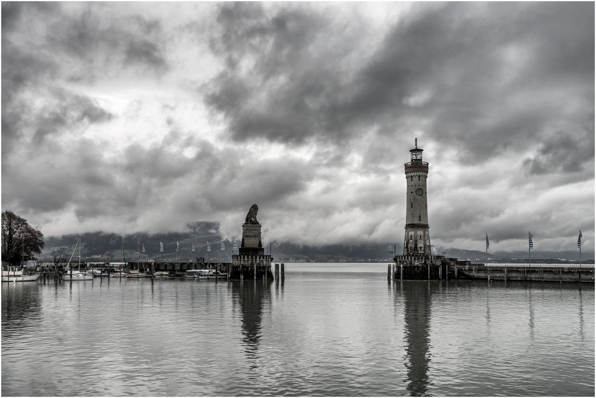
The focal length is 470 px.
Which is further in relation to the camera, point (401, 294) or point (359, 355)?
point (401, 294)

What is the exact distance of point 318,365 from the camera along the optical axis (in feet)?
81.1

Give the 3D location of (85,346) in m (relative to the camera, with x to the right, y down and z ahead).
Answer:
(-13.02, 9.03, 29.05)

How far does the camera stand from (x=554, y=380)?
22.2 m

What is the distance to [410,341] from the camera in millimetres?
31156

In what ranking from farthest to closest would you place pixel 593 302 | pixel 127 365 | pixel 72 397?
pixel 593 302, pixel 127 365, pixel 72 397

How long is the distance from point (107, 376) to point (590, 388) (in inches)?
865

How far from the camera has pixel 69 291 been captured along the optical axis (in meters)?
73.3

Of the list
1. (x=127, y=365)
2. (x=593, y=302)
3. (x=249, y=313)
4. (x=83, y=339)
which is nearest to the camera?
(x=127, y=365)

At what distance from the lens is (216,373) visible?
76.2ft

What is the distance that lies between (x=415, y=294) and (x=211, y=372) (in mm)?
46826

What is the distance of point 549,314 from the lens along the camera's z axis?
43.9m

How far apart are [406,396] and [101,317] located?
31557mm

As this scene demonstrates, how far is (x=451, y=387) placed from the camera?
827 inches

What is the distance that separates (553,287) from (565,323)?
4287 centimetres

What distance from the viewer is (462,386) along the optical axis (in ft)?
69.1

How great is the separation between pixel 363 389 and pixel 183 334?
16606 mm

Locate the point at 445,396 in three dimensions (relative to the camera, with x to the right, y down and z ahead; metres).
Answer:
(6.15, 8.25, 19.81)

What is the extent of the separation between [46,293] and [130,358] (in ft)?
163

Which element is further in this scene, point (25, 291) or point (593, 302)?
point (25, 291)

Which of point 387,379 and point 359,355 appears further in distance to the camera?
point 359,355

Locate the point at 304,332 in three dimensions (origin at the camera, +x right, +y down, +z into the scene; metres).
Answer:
(0.48, 9.73, 34.66)

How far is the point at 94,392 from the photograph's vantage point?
66.1 ft
